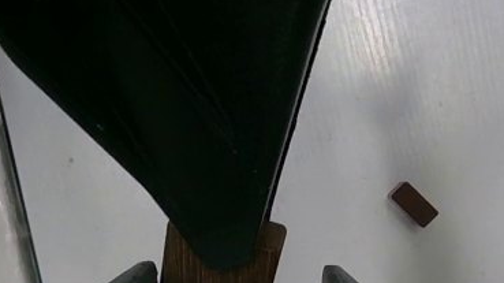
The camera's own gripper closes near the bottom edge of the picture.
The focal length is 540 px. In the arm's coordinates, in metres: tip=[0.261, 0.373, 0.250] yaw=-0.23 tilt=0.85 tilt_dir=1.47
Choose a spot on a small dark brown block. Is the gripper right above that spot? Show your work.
Small dark brown block: pixel (404, 196)
Going straight down, the gripper lands at: (237, 274)
Gap right in the picture ≈ 0.068 m
Gap up in the picture ≈ 0.020 m
Picture right, in the arm's axes = (cos(yaw), sin(yaw)) = (cos(-0.23), sin(-0.23)) = (0.974, -0.228)
Picture up, in the arm's axes = (-sin(yaw), cos(yaw)) = (0.228, 0.974)
Move = gap right × picture right + gap up × picture up = 0.068 × (0.974, -0.228) + 0.020 × (0.228, 0.974) = (0.071, 0.004) m
New position = tip + move = (0.261, 0.373) + (0.071, 0.004) = (0.332, 0.377) m
Length of the move = √(0.071² + 0.004²) = 0.071 m
Lined up (within 0.02 m)? 0.071 ≥ 0.02, so no
